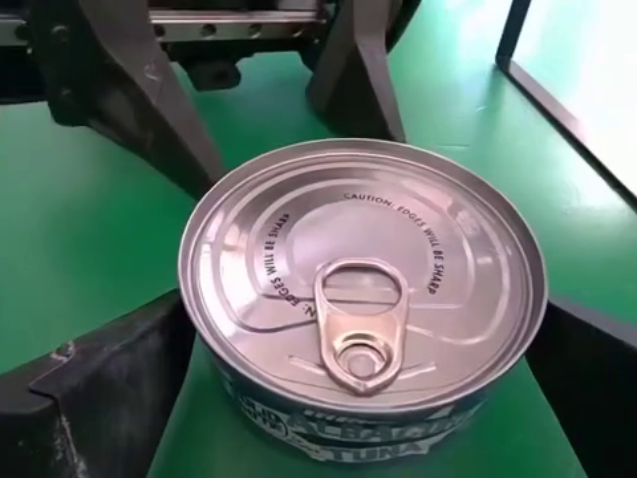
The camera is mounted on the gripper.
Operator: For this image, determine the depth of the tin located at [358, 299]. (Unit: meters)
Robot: 0.093 m.
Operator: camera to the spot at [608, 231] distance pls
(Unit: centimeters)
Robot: 16.2 cm.
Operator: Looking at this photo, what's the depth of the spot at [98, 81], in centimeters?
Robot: 13.0 cm.
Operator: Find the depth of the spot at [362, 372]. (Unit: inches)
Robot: 3.2 in.
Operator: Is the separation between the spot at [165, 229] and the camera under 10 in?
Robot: Yes.
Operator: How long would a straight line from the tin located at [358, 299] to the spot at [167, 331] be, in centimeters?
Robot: 4.1 cm.
